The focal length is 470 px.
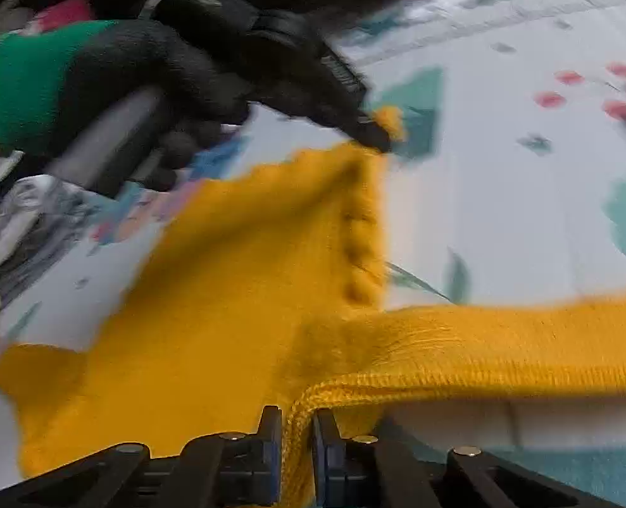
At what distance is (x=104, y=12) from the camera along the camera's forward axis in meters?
1.136

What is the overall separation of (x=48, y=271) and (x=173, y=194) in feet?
0.870

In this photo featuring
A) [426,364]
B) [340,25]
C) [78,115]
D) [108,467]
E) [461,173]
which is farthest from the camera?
[340,25]

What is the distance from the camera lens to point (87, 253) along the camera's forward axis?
0.615 meters

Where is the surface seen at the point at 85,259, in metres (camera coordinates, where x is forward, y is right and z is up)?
(0.597, -0.312, -0.001)

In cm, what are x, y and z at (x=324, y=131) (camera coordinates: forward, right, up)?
(50.6, 1.3, 13.5)

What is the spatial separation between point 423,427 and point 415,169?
0.732 ft

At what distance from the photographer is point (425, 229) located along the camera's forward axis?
12.03 inches

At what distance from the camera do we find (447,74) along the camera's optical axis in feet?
1.554

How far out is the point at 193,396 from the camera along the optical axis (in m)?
0.271

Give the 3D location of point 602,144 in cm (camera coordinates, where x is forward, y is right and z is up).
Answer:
(28.0, 20.3, 8.2)

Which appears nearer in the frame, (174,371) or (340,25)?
(174,371)

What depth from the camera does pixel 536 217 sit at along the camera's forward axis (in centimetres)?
26.3

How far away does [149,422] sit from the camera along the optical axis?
271 mm

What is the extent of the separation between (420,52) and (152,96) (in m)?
0.441

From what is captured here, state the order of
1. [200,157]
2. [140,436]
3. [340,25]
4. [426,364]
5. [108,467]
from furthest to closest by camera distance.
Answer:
1. [340,25]
2. [200,157]
3. [140,436]
4. [426,364]
5. [108,467]

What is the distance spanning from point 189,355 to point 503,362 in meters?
0.211

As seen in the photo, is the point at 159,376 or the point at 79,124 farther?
the point at 159,376

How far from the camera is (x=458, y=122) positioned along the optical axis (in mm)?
389

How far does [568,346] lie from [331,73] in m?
0.187

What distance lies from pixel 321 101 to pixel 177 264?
0.198m

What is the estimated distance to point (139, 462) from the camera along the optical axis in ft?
0.258
